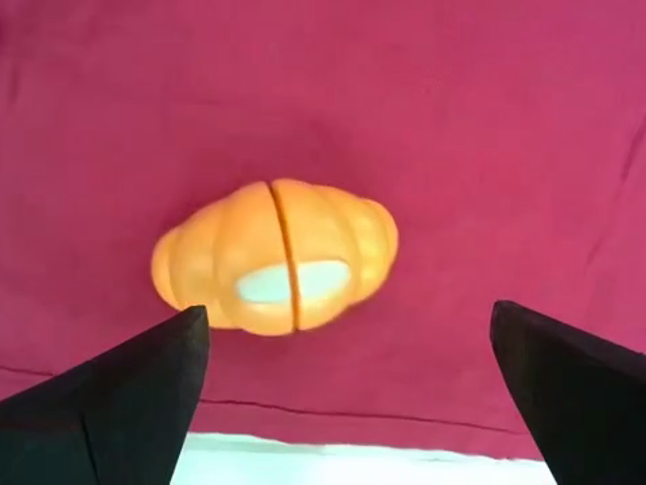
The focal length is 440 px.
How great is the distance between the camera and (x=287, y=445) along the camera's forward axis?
0.561ft

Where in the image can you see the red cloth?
(520, 121)

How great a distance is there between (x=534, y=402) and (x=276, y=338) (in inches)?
3.50

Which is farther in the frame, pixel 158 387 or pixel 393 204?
pixel 393 204

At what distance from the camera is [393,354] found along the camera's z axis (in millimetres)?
169

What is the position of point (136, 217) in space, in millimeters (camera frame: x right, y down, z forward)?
(-58, -8, 133)

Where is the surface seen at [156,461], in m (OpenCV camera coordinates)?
(-0.030, 0.040, 0.078)

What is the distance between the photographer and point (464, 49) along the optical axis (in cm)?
14.4

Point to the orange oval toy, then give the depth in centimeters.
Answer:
(276,256), 11.1 centimeters

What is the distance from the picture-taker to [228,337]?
5.93 inches

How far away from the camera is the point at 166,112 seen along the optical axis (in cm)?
12.7

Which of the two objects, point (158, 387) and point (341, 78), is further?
point (341, 78)

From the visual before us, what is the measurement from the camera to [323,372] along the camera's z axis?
0.537ft

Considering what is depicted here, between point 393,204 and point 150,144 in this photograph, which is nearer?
point 150,144

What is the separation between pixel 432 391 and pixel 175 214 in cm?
12.2

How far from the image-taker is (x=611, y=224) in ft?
0.587

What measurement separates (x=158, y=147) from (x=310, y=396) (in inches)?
4.11

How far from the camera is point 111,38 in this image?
119 mm

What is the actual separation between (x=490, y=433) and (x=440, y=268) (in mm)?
85
